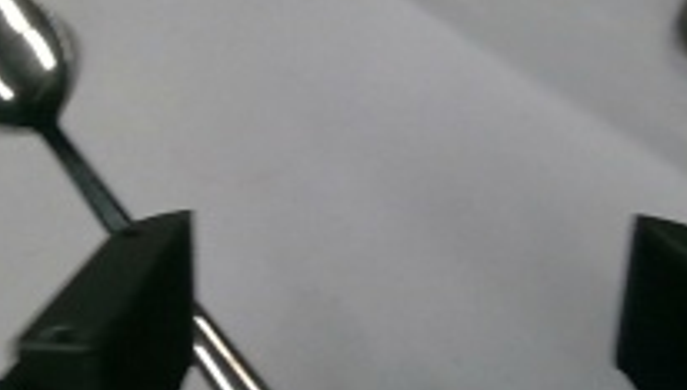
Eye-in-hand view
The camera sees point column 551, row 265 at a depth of 0.155 m.
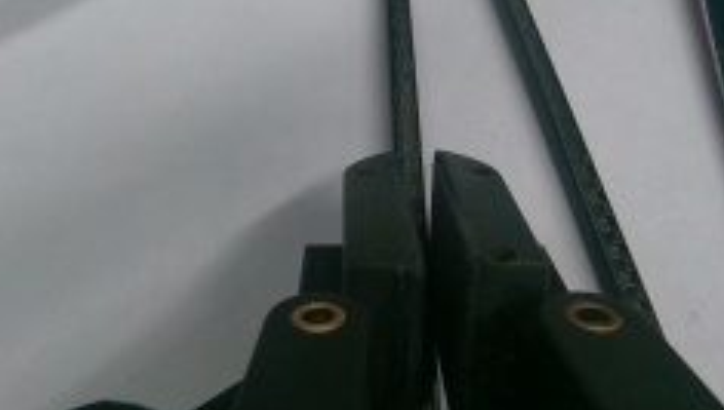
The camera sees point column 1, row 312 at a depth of 0.106 m.
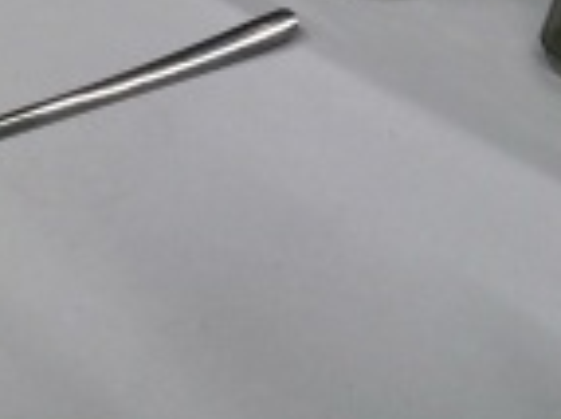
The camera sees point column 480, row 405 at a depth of 0.153 m.
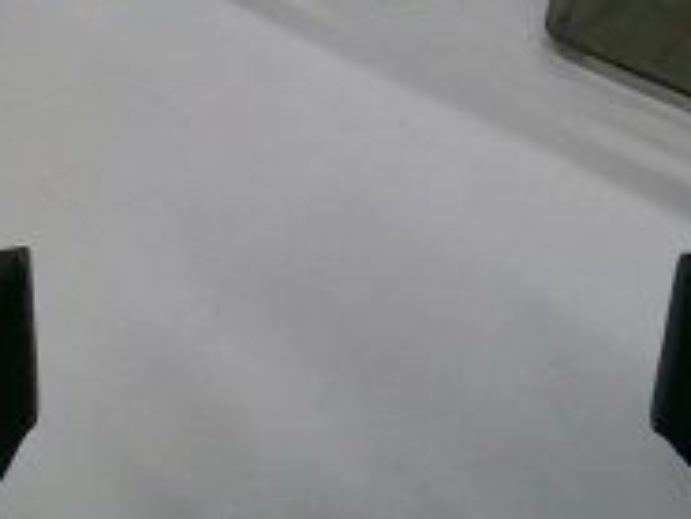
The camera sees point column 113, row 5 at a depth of 0.231 m.
